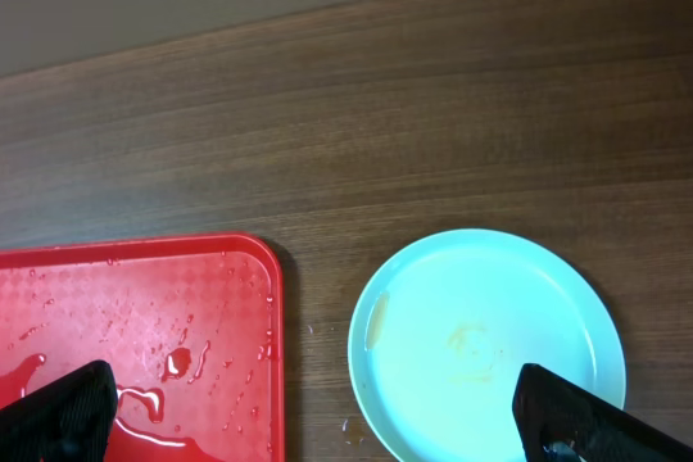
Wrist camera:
Ignoring sideways offset, the tray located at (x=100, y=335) is ahead of the fingertips along the gripper's axis by 8.9 inches.
The gap between the jaw tips and the top plate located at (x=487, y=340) is about 10.4 inches.
To line up with the tray, the gripper must shift left.
